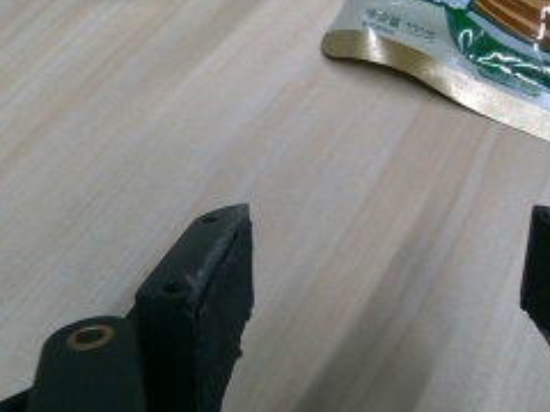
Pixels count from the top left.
**Nearer to camera: the surface at (340, 351), or the surface at (546, 154)?**
the surface at (340, 351)

**If you measured straight from the surface at (546, 154) to the surface at (90, 371) with a ruler, what would you get? Report lengths in cm. A rough figure will do. Don't use digits.**
fourteen centimetres

**is the surface at (317, 14) nearer to camera compared to the surface at (168, 300)**
no

**Checking: how far is the surface at (232, 94) from the surface at (168, 300)? Report lengths in cm. A rough figure will do. Don't use digits.**
ten centimetres

